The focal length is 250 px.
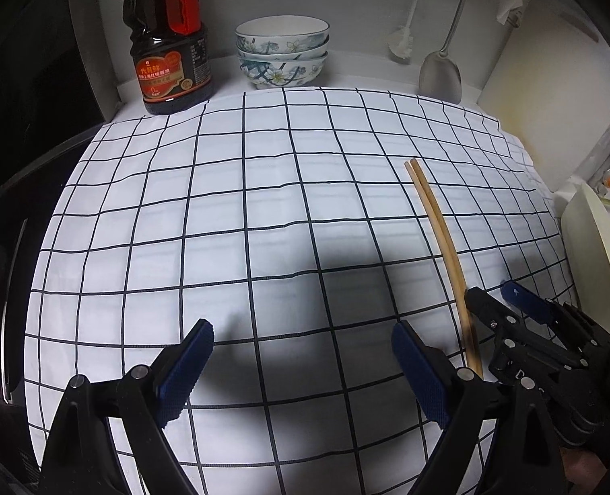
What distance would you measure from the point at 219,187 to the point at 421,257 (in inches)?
6.84

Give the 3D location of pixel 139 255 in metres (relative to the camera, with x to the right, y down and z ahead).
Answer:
(-0.125, 0.005, 0.156)

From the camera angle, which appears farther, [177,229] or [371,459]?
[177,229]

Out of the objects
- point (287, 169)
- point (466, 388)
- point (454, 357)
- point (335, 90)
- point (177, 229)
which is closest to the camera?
point (466, 388)

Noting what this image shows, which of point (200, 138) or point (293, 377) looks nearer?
point (293, 377)

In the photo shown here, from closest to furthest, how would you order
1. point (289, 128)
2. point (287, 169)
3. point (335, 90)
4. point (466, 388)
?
1. point (466, 388)
2. point (287, 169)
3. point (289, 128)
4. point (335, 90)

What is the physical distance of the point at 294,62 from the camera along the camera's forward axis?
0.225 meters

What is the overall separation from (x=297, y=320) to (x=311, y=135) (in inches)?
7.21

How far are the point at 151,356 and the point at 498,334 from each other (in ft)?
0.717

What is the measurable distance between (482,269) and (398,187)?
4.34 inches

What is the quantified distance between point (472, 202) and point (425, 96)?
0.216 m

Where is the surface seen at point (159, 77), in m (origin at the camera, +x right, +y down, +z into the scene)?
(-0.169, -0.201, 0.199)

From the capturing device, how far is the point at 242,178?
0.656ft

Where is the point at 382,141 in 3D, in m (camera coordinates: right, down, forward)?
(0.085, -0.117, 0.245)

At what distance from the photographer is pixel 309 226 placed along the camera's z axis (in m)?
0.181

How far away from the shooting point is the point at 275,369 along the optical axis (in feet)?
0.427

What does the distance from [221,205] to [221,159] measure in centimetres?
5.5

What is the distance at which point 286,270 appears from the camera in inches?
6.40

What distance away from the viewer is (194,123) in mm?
226

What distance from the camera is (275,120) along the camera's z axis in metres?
0.236

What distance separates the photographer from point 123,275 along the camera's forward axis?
5.76 inches

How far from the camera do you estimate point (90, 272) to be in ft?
0.464

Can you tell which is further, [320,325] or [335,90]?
[335,90]
